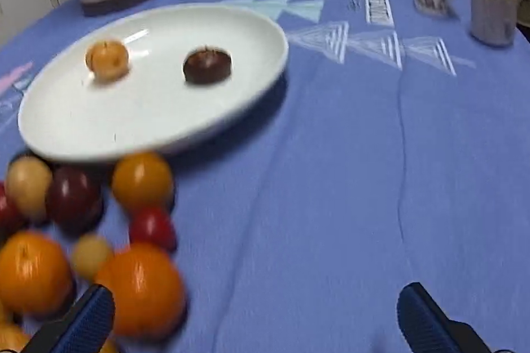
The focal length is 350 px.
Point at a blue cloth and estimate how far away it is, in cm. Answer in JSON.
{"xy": [406, 151], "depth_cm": 23.3}
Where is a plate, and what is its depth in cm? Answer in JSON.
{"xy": [77, 118], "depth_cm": 28.6}
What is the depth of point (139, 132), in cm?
26.0
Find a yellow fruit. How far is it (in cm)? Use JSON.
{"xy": [92, 251], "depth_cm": 17.4}
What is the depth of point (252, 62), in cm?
30.7
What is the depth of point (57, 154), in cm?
20.9
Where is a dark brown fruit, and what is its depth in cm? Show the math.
Pixel: (205, 65)
Edge pixels: (183, 66), (231, 66)
Span in pixels = 231 - 183 = 48 px
Real span ~ 4.1 cm
Distance from the camera = focal length * real span / span in pixels = 350 * 4.1 / 48 = 29.9 cm
